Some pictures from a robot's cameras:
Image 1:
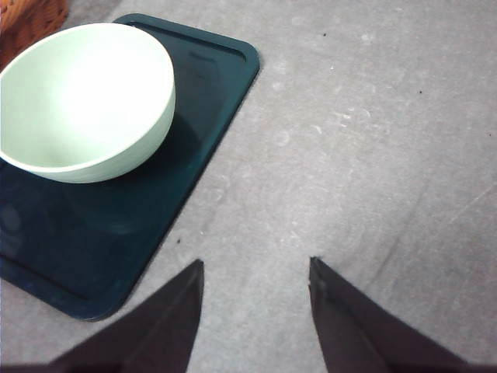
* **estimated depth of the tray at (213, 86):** 317 mm
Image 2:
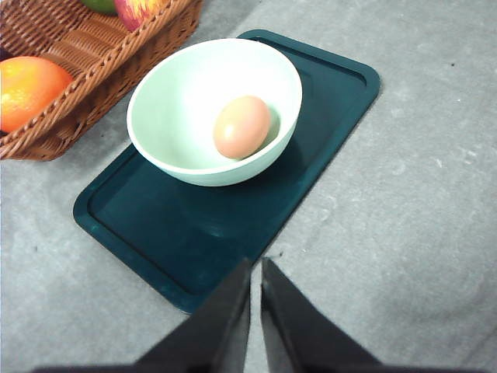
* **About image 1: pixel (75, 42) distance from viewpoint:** 279 mm
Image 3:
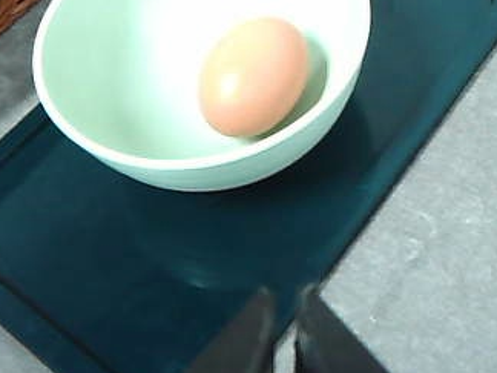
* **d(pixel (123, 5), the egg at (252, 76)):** 76 mm
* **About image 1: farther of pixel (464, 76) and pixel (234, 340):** Pixel (464, 76)
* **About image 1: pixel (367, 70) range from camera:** 320 mm
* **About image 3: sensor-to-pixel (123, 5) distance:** 309 mm
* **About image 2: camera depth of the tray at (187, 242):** 275 mm
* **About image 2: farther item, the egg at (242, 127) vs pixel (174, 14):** Pixel (174, 14)
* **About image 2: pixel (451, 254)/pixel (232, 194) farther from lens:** Pixel (232, 194)
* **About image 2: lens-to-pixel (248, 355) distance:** 232 mm
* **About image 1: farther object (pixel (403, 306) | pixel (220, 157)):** Pixel (220, 157)
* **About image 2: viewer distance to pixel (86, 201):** 306 mm
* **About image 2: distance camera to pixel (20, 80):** 294 mm
